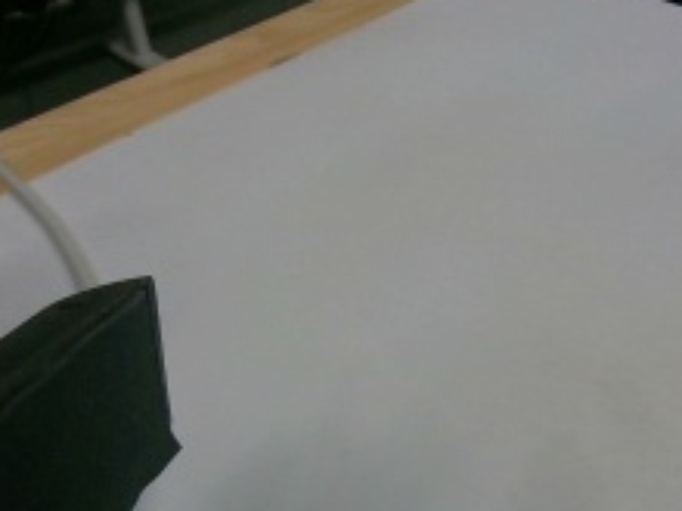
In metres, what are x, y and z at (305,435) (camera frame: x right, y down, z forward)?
(-0.012, 0.066, 0.250)

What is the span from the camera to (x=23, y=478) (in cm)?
6.8

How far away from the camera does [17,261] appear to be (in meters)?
0.333

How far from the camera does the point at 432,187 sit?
1.178 ft

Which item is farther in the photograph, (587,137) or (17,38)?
(17,38)

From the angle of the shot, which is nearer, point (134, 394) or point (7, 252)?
point (134, 394)

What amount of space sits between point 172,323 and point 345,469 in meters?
0.105

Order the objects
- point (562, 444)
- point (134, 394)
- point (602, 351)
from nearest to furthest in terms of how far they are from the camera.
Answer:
point (134, 394)
point (562, 444)
point (602, 351)

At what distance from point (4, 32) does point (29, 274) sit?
1877 mm

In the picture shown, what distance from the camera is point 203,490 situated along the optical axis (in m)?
0.236

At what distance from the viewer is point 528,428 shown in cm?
24.3

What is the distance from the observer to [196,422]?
259 millimetres

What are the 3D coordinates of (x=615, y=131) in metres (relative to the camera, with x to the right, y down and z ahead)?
(0.166, -0.075, 0.391)

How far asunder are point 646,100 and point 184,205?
0.961 ft

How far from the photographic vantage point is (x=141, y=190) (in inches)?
14.58

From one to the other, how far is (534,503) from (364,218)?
16.9 cm

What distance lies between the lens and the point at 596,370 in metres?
0.261

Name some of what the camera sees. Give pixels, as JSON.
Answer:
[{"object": "cable", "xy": [32, 202]}]
